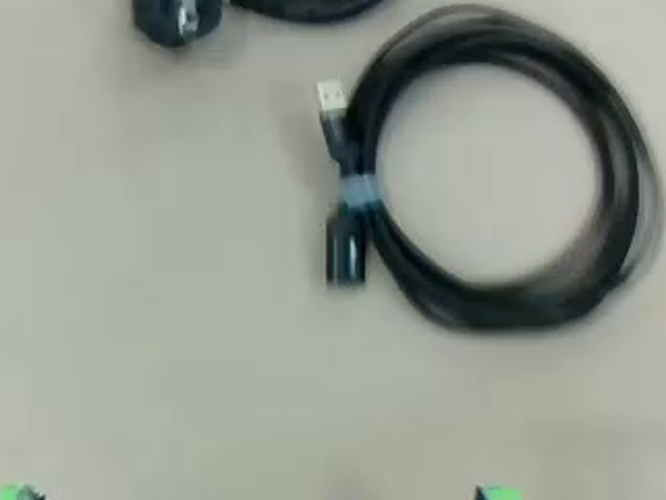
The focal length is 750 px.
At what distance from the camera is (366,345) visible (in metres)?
0.33

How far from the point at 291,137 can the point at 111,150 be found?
0.08 metres

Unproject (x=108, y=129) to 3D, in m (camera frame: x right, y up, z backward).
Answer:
(-0.100, 0.056, -0.329)

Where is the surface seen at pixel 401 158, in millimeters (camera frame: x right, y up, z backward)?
(32, 42, -346)

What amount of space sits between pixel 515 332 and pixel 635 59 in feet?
0.53

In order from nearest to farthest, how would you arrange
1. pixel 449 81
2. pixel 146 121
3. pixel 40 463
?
pixel 40 463 → pixel 146 121 → pixel 449 81

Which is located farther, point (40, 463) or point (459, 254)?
point (459, 254)

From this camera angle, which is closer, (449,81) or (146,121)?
(146,121)

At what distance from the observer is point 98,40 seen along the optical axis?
13.11 inches

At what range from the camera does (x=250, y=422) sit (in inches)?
12.70

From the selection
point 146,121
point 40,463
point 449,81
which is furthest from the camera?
point 449,81

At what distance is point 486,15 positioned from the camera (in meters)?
0.36

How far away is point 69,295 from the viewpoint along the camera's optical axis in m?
0.32

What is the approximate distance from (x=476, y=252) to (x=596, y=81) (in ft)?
0.35

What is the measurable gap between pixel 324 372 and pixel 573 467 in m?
0.13

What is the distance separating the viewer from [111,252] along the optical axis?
1.059ft

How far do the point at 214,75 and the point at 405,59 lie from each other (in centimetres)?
8.8

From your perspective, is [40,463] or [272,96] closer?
[40,463]

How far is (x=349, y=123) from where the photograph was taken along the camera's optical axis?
12.75 inches

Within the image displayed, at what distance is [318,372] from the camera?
329mm

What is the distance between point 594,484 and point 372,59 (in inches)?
9.04

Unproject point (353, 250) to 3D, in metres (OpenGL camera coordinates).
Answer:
(0.009, 0.000, -0.325)

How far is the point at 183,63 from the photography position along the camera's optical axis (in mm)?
337
